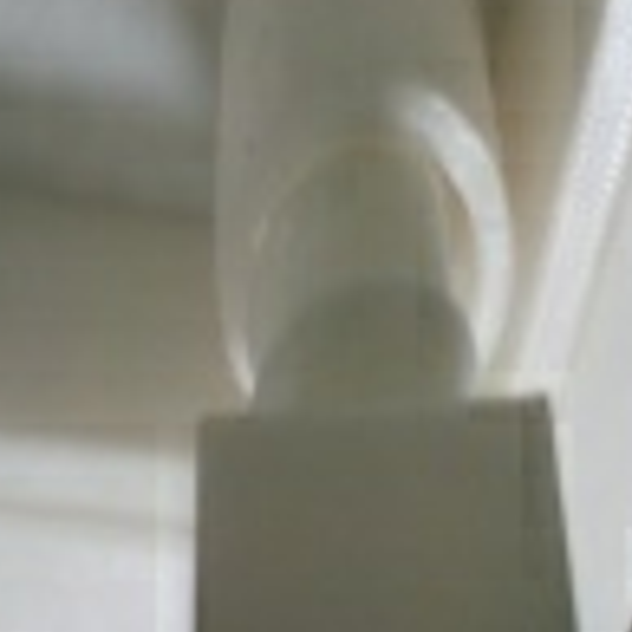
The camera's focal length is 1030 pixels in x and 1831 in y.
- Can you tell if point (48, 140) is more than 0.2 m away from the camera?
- No
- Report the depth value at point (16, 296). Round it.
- 13 cm
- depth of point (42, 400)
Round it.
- 12 cm
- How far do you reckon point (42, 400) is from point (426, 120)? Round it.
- 5 cm
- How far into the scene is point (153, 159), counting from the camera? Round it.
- 14 cm
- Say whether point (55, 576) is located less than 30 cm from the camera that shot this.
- Yes
